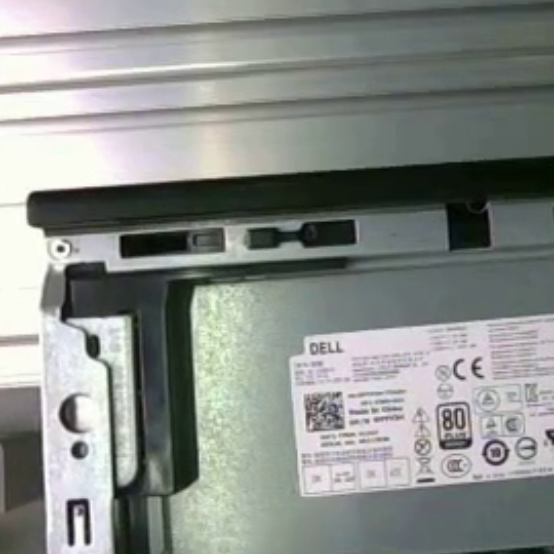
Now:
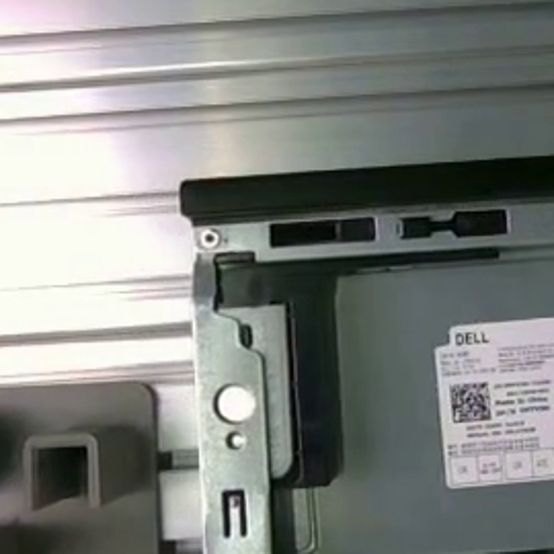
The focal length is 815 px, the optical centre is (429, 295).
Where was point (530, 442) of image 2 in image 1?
[383, 451]
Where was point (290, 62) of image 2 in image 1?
[208, 68]
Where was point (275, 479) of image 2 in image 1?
[121, 488]
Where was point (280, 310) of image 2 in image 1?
[127, 320]
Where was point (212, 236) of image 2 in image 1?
[63, 247]
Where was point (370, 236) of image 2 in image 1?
[219, 247]
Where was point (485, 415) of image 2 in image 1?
[338, 424]
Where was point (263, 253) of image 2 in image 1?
[113, 263]
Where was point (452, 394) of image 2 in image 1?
[306, 404]
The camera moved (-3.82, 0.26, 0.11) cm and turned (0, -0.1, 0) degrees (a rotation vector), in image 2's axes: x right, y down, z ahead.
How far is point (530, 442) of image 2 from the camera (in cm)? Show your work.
Match in image 1: (383, 451)
Lens distortion: small
Corrected for the turn = (383, 451) rotated by (0, 0.1, 0) degrees = (384, 451)
Shift in x = 384 − 530 = -146 px
Pixels from centre = 384 − 429 = -45 px
Depth = (focal length × move right − pixels from centre × move ahead) / shift = (815 × (-3.82) − (-45) × 0.11) / (-146) = (-3113.3 − (-4.95)) / (-146) = -3108.35 / (-146) = 21.3 cm
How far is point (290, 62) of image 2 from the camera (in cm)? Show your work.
Match in image 1: (208, 68)
Lens distortion: small
Corrected for the turn = (208, 68) rotated by (0, 0.1, 0) degrees = (210, 68)
Shift in x = 210 − 290 = -80 px
Pixels from centre = 210 − 429 = -219 px
Depth = (focal length × move right − pixels from centre × move ahead) / shift = (815 × (-3.82) − (-219) × 0.11) / (-80) = (-3113.3 − (-24.09)) / (-80) = -3089.21 / (-80) = 38.6 cm
